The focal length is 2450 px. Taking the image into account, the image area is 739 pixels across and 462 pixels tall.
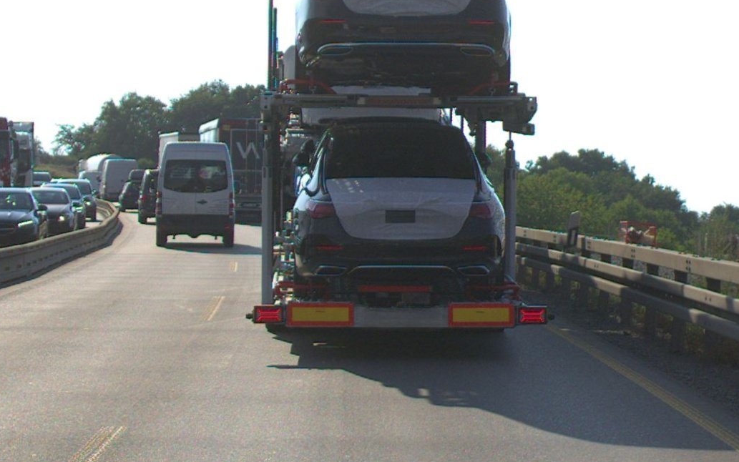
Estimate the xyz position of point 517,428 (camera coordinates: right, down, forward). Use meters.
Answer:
(0.93, 1.23, 15.37)

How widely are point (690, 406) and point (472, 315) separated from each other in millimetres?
3782

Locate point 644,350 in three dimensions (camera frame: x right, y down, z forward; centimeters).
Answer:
(250, 107, 2220)

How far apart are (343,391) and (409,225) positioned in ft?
9.19

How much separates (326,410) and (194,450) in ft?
8.56

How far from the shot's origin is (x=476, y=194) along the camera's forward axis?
20574mm

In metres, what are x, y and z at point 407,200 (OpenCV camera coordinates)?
(0.31, -0.25, 20.44)

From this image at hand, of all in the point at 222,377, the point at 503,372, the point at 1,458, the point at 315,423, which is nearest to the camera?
the point at 1,458

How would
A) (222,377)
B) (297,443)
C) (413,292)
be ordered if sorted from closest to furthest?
(297,443)
(222,377)
(413,292)

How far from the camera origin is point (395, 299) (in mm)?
22264

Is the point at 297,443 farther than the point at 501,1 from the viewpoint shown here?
No

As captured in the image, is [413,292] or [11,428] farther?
[413,292]

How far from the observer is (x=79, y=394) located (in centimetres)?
1746

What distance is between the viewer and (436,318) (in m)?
20.7

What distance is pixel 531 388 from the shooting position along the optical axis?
1833 centimetres

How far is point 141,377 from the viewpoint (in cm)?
1906

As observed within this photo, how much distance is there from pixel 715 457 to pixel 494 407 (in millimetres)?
3247

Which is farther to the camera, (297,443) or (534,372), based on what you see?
(534,372)

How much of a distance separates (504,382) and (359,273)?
7.41ft

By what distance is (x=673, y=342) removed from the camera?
23839 mm

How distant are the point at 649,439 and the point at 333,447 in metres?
2.00

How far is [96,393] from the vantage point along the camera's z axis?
17.5 m

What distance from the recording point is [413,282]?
2235cm
